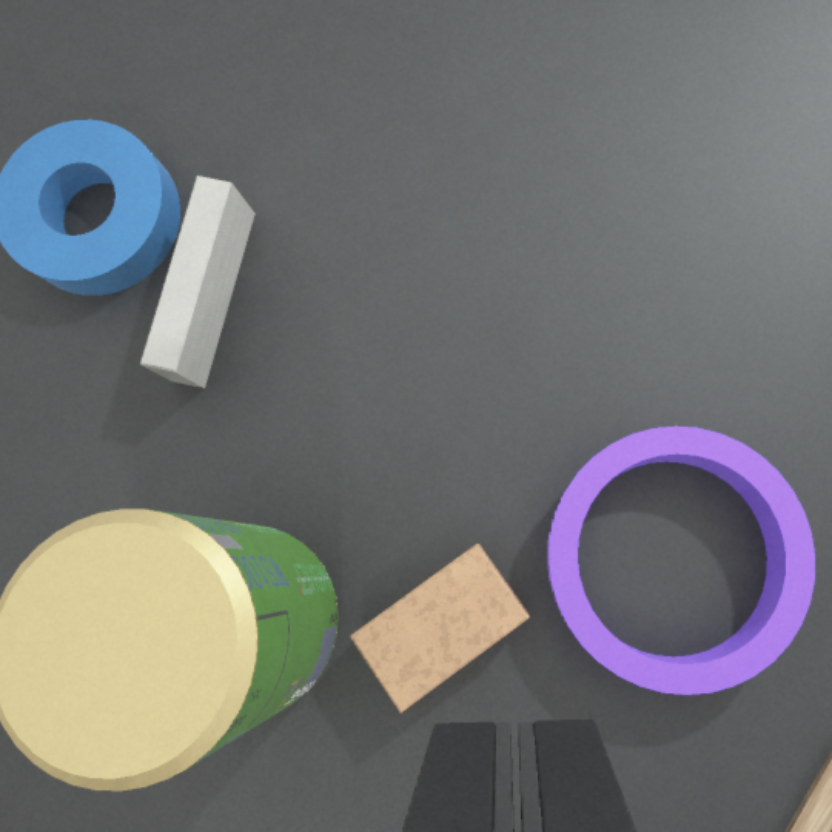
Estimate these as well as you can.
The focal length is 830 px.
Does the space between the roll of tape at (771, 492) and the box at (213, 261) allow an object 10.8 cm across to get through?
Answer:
Yes.
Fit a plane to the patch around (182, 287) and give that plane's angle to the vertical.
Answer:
Approximately 90 degrees.
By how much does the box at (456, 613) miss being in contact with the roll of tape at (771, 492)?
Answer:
Approximately 1.1 cm.
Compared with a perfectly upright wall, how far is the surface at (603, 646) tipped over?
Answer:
Approximately 90 degrees.
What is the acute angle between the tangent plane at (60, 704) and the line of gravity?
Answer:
Approximately 90 degrees.
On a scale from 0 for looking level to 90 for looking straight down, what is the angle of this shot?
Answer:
Approximately 78 degrees.
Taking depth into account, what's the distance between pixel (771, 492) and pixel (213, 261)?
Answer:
Approximately 23.2 cm.
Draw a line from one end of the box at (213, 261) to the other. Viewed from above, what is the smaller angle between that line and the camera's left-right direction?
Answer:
Approximately 76 degrees.
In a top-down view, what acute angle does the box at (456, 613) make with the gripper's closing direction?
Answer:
Approximately 34 degrees.
